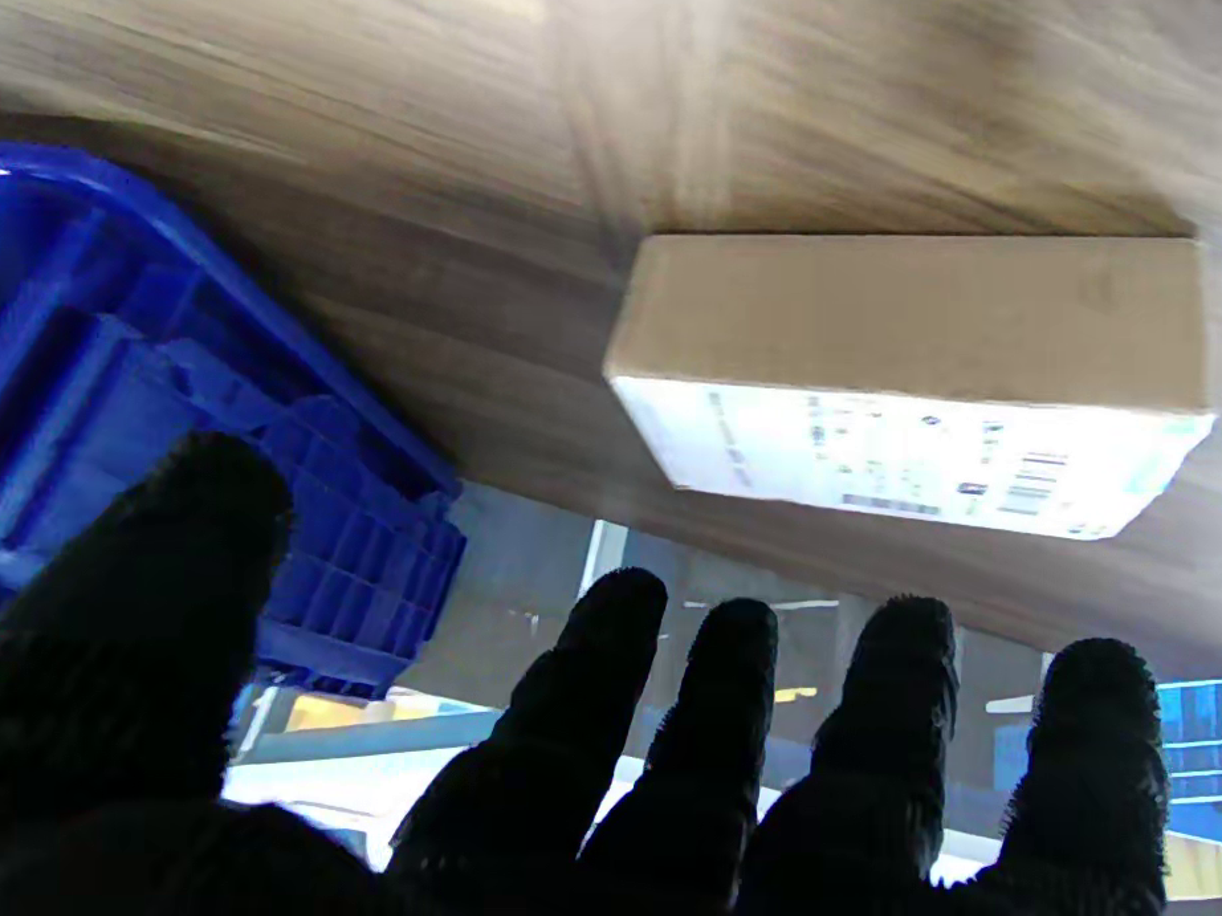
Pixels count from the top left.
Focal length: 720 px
Determine the length of the parcel. Report lengths in inches. Round it. Answer: ~5 inches.
From where this photo was taken, how far away is the parcel (inches)? Round it. Answer: ~6 inches.
